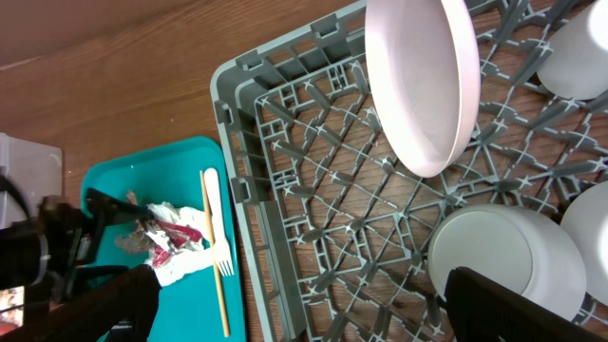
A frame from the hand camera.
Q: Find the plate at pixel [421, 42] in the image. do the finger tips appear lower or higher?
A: lower
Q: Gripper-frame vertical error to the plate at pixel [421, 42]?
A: 6.2 cm up
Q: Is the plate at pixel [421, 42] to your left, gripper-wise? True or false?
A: false
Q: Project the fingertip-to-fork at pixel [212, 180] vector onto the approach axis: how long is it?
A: 33.7 cm
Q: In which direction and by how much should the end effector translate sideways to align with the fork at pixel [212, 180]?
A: 13.4 cm left
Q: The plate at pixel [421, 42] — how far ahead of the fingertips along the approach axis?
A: 21.0 cm
